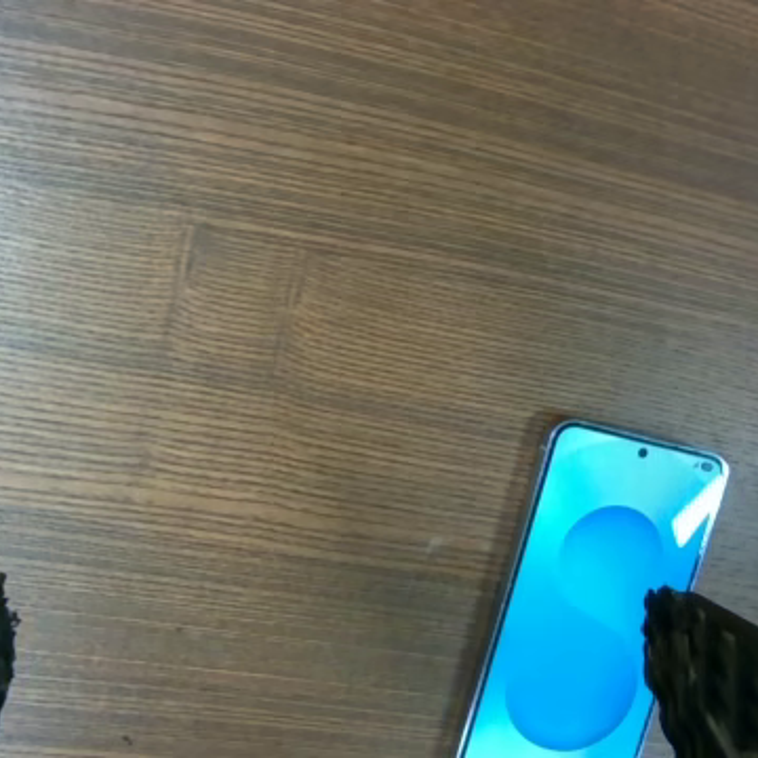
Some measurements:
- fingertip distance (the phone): 18.3 centimetres
